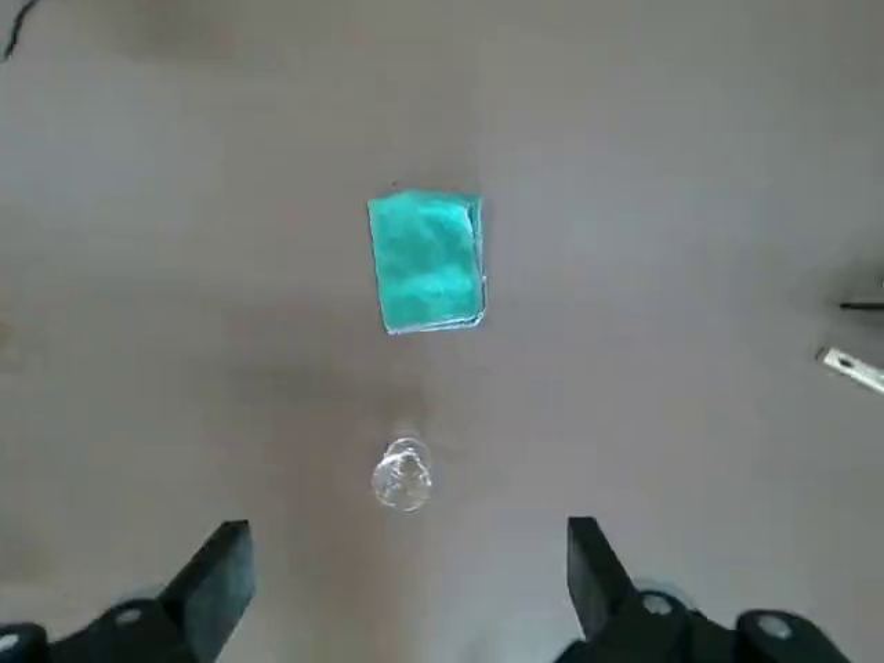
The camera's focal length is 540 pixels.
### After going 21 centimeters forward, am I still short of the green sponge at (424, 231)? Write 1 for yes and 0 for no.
1

